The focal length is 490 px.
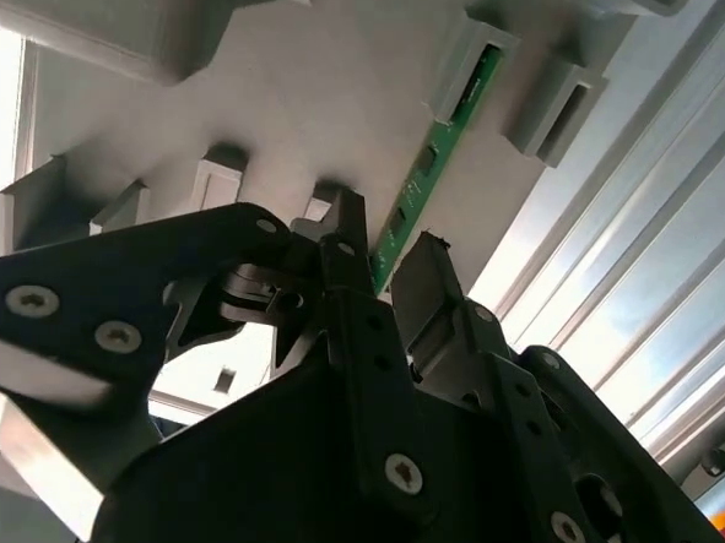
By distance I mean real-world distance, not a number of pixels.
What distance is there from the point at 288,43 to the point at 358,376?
0.148m

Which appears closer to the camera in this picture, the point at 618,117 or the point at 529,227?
the point at 618,117

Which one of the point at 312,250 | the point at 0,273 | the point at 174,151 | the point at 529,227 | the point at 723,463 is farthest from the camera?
the point at 723,463

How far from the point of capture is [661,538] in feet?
0.271

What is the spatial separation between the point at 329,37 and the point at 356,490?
0.545 ft

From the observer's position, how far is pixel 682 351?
273 millimetres

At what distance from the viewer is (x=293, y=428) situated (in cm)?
7.3

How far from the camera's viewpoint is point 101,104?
191 millimetres

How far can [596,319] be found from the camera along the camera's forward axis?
26.1 centimetres

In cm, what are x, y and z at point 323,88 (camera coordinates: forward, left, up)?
(18.9, 1.6, 7.2)

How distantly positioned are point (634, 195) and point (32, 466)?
240 millimetres

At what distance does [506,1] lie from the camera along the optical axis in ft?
0.576

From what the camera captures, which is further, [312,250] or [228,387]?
[228,387]

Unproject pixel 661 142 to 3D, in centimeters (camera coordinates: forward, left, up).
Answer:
(21.0, -13.0, 5.6)

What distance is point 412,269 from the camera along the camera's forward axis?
150mm

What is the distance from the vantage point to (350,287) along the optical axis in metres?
0.105

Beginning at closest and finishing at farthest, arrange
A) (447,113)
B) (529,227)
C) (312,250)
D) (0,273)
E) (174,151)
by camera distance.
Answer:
(0,273)
(312,250)
(447,113)
(174,151)
(529,227)

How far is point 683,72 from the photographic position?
195 mm

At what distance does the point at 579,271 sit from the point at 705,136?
79 millimetres

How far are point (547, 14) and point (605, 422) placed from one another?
0.484 ft

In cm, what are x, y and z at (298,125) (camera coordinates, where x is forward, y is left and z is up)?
(19.7, 2.6, 6.0)

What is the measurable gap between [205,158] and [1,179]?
0.103 meters

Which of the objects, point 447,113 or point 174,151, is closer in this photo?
point 447,113
